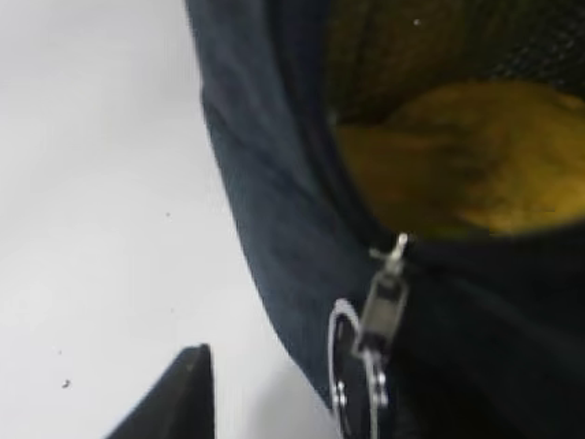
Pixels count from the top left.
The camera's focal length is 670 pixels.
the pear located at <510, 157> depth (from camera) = 14 centimeters
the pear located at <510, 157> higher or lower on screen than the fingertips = higher
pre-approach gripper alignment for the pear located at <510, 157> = right 5 centimeters, then up 3 centimeters
